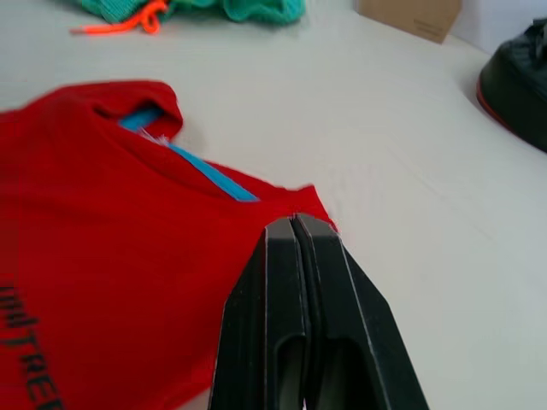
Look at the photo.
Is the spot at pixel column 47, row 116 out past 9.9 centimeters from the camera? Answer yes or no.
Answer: yes
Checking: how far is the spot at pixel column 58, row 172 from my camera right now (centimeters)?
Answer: roughly 16.5 centimeters
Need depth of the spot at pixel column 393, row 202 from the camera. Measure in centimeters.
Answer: roughly 21.0 centimeters
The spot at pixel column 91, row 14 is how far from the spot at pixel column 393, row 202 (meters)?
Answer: roughly 0.329 meters
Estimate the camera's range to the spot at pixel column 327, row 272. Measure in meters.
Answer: roughly 0.067 meters
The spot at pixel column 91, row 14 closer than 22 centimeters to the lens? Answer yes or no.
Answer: no
